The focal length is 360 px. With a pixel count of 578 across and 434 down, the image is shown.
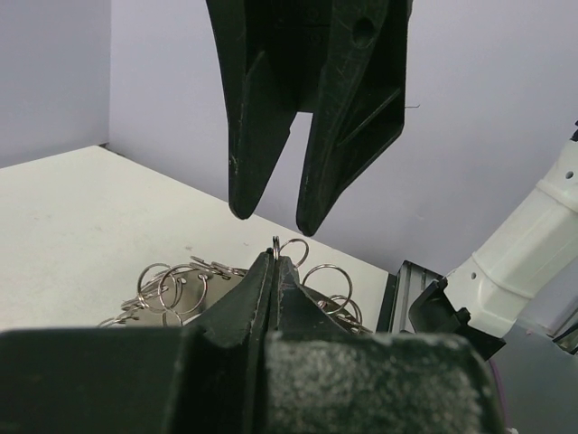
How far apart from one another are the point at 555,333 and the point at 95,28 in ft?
3.44

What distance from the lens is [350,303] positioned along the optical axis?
564mm

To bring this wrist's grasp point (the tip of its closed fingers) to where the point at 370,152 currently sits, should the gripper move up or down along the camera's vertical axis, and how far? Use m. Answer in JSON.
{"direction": "up", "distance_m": 0.050}

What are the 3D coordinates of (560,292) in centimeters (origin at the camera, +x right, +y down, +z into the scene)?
(47.6, 12.4, 61.1)

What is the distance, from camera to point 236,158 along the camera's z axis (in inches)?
6.13

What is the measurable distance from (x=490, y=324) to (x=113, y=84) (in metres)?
0.85

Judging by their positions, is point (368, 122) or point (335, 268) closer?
point (368, 122)

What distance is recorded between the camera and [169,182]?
74.5cm

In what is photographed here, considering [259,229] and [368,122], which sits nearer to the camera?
[368,122]

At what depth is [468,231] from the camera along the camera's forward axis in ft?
2.09

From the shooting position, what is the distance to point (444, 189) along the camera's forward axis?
2.051 feet

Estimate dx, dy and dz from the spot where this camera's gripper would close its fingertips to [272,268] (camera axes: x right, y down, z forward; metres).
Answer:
(0.000, -0.001, -0.026)

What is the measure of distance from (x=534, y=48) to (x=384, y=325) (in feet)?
1.51

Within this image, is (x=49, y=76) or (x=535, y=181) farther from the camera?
(x=49, y=76)

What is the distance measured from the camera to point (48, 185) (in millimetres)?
616

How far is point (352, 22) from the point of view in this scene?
0.12 meters

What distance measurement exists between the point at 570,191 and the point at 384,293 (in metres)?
0.36

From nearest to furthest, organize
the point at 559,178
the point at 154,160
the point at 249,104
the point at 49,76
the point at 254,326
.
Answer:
the point at 254,326 → the point at 249,104 → the point at 559,178 → the point at 49,76 → the point at 154,160

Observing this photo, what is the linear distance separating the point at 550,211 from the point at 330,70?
280 millimetres

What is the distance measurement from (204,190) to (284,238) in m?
0.25

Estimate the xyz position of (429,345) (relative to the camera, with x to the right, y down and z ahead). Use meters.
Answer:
(0.013, 0.011, 0.033)

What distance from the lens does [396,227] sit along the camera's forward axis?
683 millimetres

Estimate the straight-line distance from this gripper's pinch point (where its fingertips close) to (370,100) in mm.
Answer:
84

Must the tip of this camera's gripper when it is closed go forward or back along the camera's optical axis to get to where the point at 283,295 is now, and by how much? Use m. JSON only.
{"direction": "back", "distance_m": 0.052}

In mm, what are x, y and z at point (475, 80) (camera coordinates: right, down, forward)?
(293, -219, 547)

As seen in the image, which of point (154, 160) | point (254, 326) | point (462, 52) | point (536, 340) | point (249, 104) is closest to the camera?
point (254, 326)

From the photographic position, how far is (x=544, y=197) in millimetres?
315
